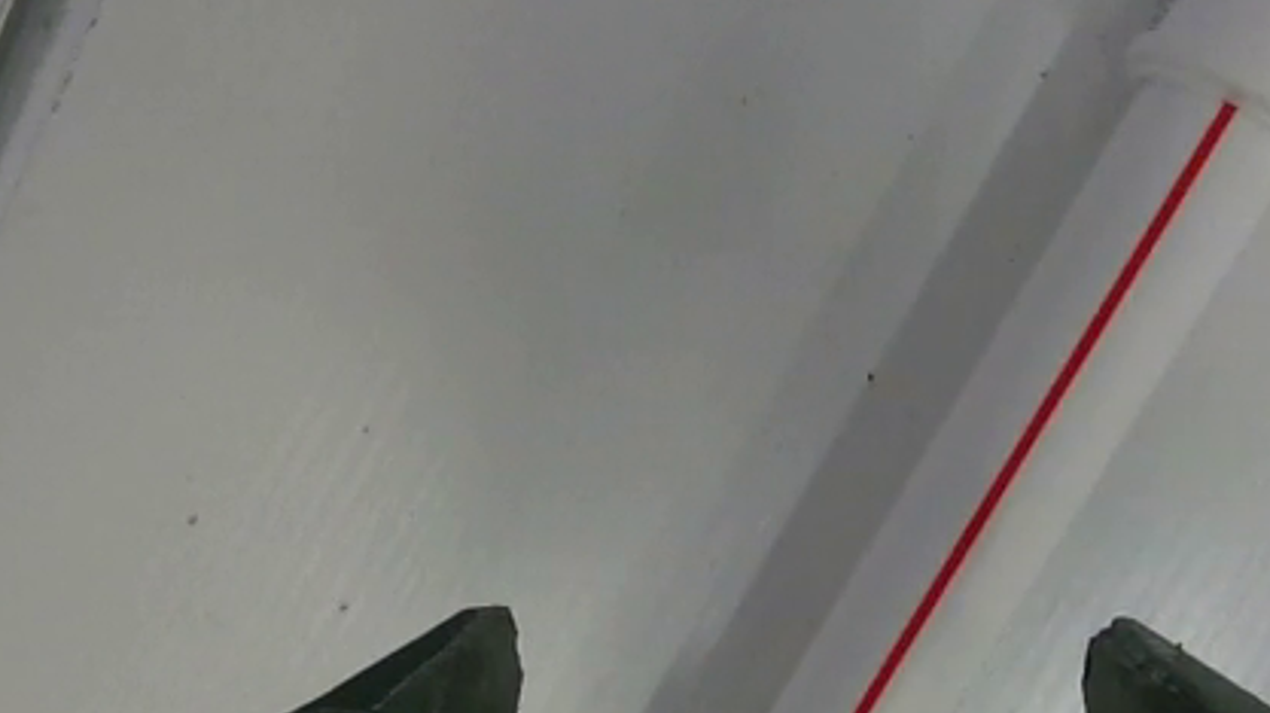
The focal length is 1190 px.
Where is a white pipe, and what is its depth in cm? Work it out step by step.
Location: (1186, 178)
Endpoints: (941, 430), (1075, 514)
Apparent size = sqrt((1075 - 941)**2 + (514 - 430)**2) = 158 px
Physical size ~ 2.4 cm
Depth = focal length * physical size / apparent size = 1190 * 2.4 / 158 = 18.1 cm
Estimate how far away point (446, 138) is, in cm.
19.0
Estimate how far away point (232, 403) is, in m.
0.199
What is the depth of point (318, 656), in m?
0.209
